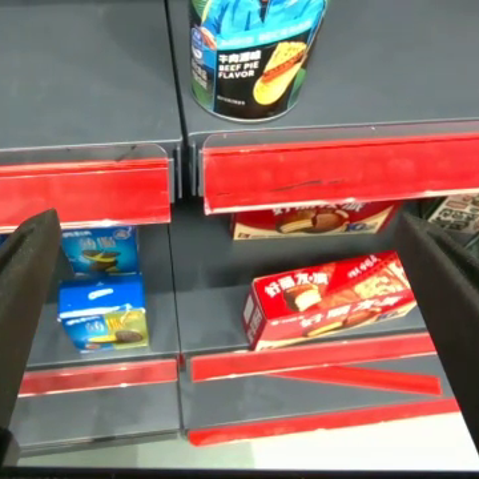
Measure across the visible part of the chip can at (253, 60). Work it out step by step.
True size ≈ 6.1 cm
Edges: (190, 60), (306, 60)
Size in pixels = 306 - 190 = 116 px
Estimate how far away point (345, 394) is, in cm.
93.2
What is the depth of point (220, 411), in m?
0.911
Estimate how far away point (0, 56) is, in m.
0.276
